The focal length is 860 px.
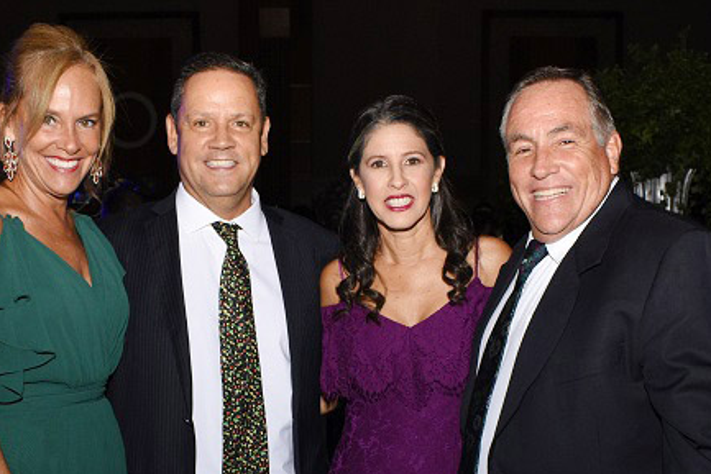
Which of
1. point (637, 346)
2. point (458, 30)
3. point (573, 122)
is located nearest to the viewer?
point (637, 346)

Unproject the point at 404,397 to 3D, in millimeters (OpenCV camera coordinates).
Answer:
(134, 440, 2336)

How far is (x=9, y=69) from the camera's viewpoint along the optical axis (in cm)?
191

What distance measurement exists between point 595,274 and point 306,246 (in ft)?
3.21

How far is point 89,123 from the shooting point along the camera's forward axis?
1980 millimetres

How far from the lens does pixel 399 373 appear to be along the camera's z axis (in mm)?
2346

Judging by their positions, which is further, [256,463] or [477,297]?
[477,297]

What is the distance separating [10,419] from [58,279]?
32cm

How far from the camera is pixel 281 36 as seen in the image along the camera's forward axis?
42.0ft

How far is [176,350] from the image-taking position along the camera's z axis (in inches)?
80.4

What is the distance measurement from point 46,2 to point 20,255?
12413 millimetres

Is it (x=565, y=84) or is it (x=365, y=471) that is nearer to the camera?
(x=565, y=84)

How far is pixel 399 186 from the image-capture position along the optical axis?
2.42 meters

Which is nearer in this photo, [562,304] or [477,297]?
[562,304]

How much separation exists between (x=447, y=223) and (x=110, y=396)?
1104mm

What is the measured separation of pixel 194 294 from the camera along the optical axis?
7.13 ft

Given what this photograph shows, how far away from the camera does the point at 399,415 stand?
7.64 feet

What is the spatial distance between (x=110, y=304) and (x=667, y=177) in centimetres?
329

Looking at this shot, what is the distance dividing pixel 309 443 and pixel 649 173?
2.84m

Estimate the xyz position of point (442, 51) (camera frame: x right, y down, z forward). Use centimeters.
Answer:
(130, -278, 1309)

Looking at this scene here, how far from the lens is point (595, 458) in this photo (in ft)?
5.17

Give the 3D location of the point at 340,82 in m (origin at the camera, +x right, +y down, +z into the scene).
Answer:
(-0.23, -2.31, 13.00)

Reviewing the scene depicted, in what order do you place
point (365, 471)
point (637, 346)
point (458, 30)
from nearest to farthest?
point (637, 346) → point (365, 471) → point (458, 30)
